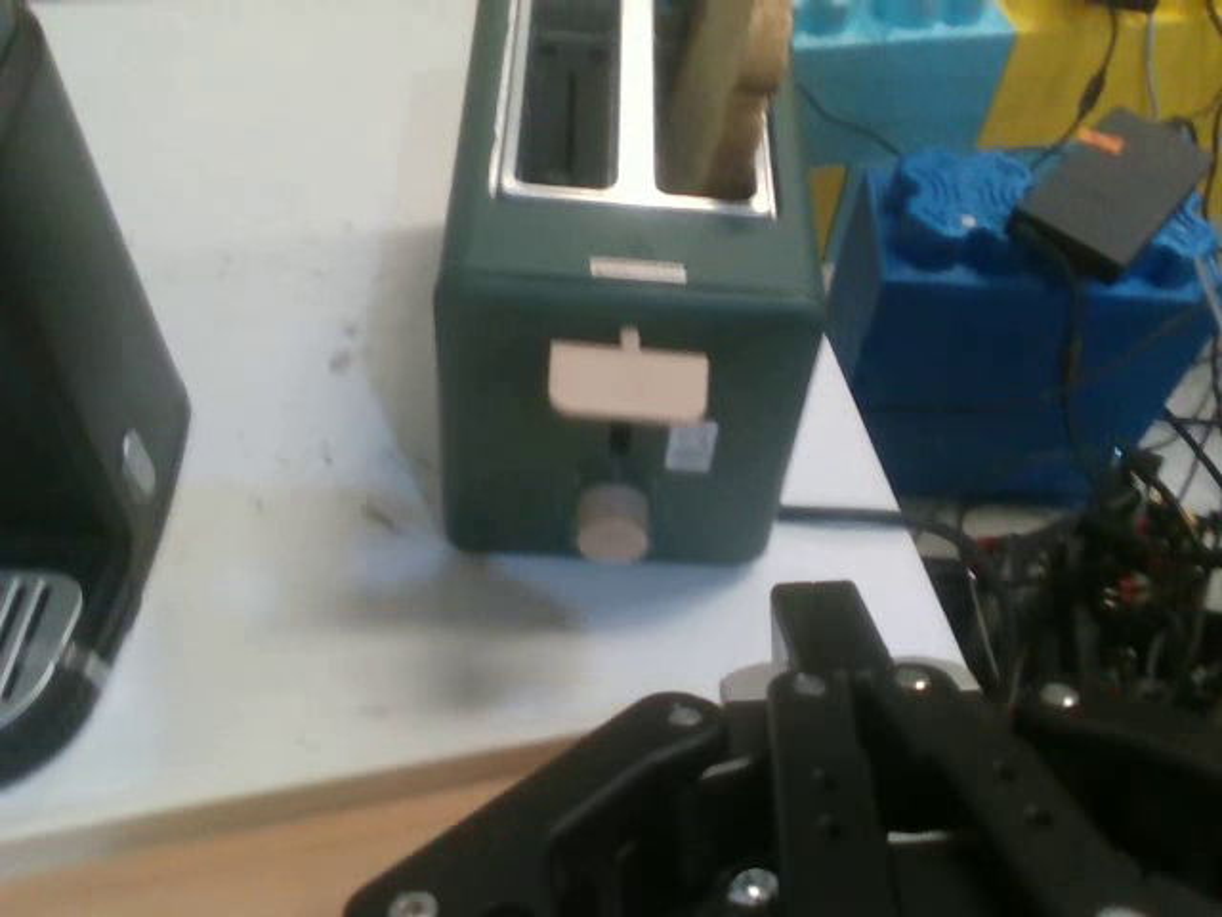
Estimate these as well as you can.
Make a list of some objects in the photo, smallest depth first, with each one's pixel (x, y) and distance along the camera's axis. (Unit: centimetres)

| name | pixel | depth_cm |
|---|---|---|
| green toaster | [625, 363] | 36.4 |
| bread slice | [736, 54] | 38.8 |
| black coffee machine | [94, 405] | 40.8 |
| blue plastic block | [949, 335] | 102.8 |
| blue plastic block | [917, 73] | 123.6 |
| yellow plastic block | [1058, 46] | 123.9 |
| yellow plastic block | [827, 182] | 133.7 |

